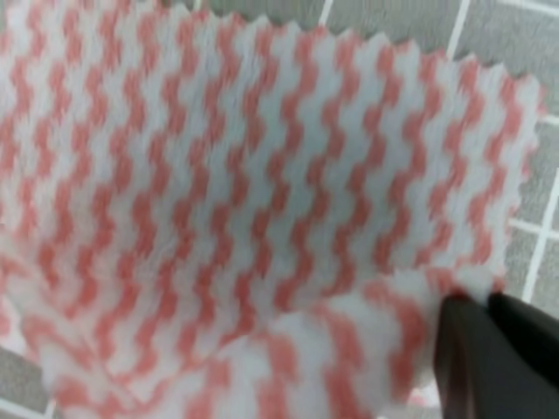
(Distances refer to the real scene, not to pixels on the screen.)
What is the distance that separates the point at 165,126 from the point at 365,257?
0.269 ft

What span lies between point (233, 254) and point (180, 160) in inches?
1.52

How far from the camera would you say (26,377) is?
0.604 ft

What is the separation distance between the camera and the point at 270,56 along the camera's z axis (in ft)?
0.609

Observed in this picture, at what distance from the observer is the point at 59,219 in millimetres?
178

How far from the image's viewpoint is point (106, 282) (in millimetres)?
175

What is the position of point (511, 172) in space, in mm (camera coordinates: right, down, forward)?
(79, -17, 176)

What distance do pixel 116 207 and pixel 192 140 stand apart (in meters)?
0.034

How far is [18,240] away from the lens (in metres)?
0.179

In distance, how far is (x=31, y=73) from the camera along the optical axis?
0.623 ft

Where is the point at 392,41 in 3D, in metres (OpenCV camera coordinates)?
(0.042, -0.064, 0.185)

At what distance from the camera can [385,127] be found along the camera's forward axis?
180 millimetres

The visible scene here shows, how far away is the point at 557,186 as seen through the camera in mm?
178

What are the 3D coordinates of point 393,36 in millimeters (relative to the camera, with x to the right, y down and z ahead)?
(43, -66, 186)

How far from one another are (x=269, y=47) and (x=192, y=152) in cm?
4.5

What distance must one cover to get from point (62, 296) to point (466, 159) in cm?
14.0

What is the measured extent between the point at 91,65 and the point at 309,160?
0.084m

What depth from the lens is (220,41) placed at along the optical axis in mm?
187
